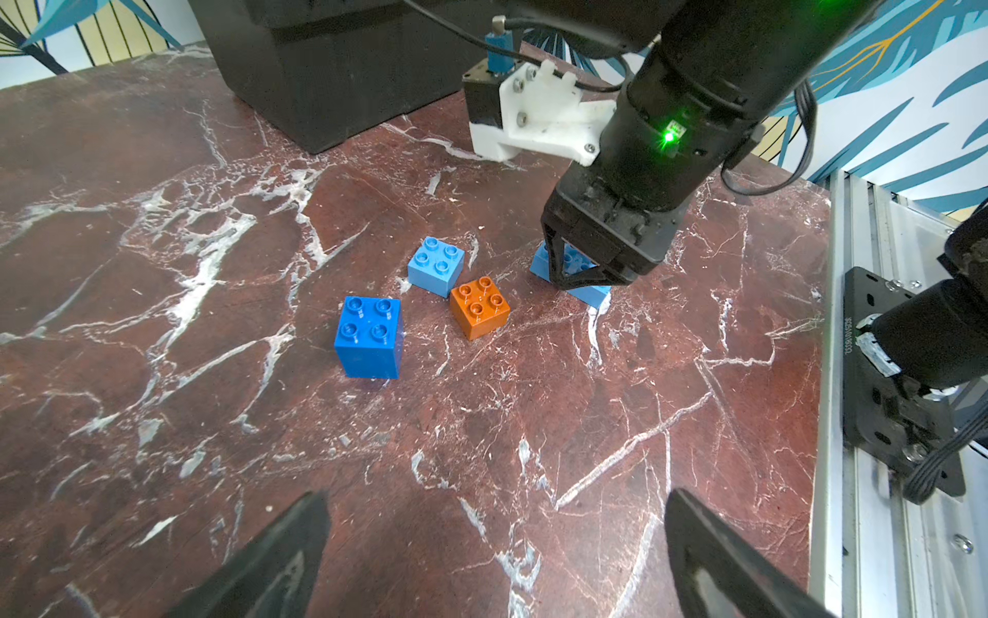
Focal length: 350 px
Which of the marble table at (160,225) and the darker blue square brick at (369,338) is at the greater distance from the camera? The marble table.
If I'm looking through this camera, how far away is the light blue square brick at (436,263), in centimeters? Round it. Around 25 centimeters.
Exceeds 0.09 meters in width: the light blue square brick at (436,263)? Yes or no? No.
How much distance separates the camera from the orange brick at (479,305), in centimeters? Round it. Around 24 centimeters.
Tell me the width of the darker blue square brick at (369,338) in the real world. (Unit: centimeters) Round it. Around 3 centimeters.
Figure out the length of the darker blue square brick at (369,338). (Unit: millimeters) Around 47 millimeters.
